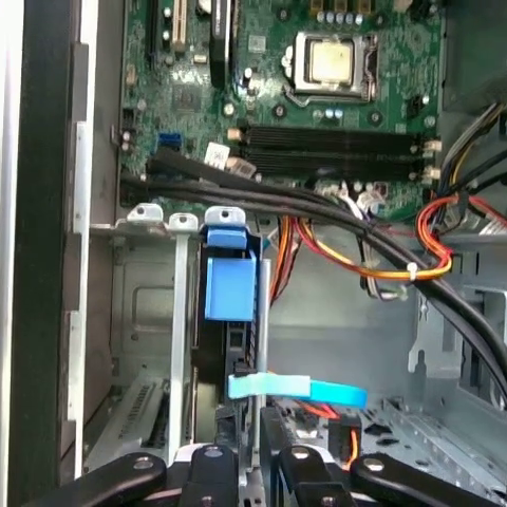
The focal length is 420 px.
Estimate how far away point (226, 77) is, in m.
0.278
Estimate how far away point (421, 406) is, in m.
0.332
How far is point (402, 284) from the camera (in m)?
0.305
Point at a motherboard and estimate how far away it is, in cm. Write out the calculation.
Pixel: (295, 89)
Opposite edges: (123, 95), (437, 111)
Size in pixels = √((437 - 123)² + (111 - 95)²) = 314 px
Real size ≈ 24.4 cm
Depth = focal length × real size / size in pixels = 420 × 24.4 / 314 = 32.6 cm
